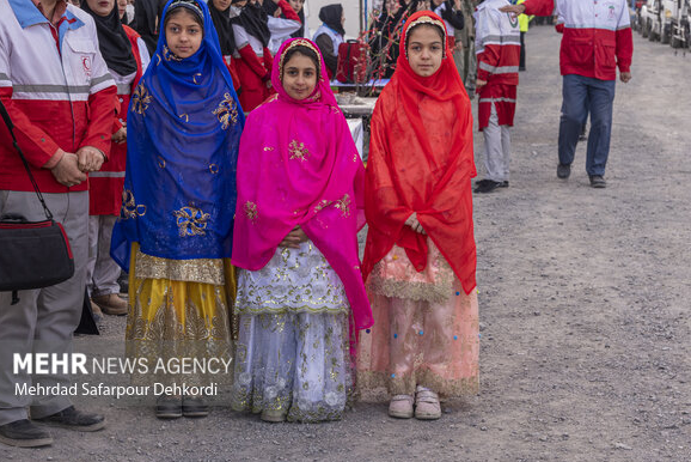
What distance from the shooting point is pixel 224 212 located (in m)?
4.13

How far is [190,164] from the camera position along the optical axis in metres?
4.04

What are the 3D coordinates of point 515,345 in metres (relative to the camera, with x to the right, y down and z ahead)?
(0.88, 0.59, 5.16)

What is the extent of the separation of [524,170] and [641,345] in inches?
201

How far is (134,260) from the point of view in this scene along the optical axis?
13.6ft

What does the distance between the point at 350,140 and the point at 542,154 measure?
719 centimetres

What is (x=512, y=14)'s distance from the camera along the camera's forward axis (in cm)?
862

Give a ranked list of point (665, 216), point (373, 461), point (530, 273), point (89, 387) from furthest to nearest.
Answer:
1. point (665, 216)
2. point (530, 273)
3. point (89, 387)
4. point (373, 461)

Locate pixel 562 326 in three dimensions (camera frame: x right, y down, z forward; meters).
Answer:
(1.18, 0.52, 5.46)

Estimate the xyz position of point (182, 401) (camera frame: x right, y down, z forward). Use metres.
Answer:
(-0.68, 0.71, 4.19)

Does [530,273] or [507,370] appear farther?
[530,273]

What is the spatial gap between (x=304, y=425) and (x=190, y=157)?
1182mm

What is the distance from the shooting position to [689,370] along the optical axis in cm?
476

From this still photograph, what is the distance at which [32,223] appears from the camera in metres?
3.67

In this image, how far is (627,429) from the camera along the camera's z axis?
4075 mm

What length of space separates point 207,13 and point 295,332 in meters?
1.35

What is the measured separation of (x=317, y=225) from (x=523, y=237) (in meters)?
3.72

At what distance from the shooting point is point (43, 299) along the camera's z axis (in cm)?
393

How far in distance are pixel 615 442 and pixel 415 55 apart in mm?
1770

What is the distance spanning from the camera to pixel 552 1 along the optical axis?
28.7 ft

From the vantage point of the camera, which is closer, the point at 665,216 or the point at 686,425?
the point at 686,425

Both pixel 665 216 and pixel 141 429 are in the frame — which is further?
pixel 665 216

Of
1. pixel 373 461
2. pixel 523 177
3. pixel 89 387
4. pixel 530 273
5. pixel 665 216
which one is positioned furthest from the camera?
pixel 523 177
